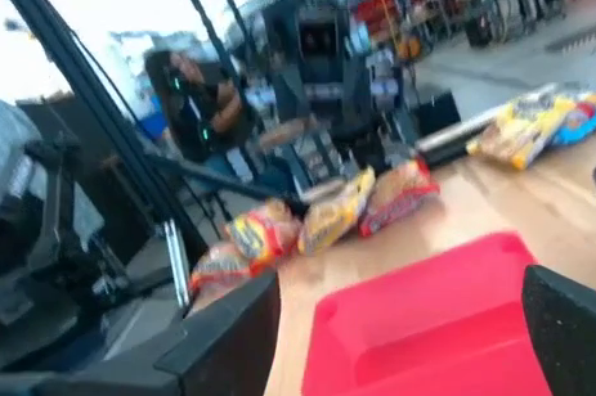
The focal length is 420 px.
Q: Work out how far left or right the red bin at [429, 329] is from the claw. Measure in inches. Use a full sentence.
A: I need to move sideways to line up with the red bin at [429, 329], and the move is 2.2 inches right.
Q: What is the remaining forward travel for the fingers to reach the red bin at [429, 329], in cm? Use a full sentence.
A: In the pointing direction, the distance still to close between the jaws and the red bin at [429, 329] is 22.6 centimeters.
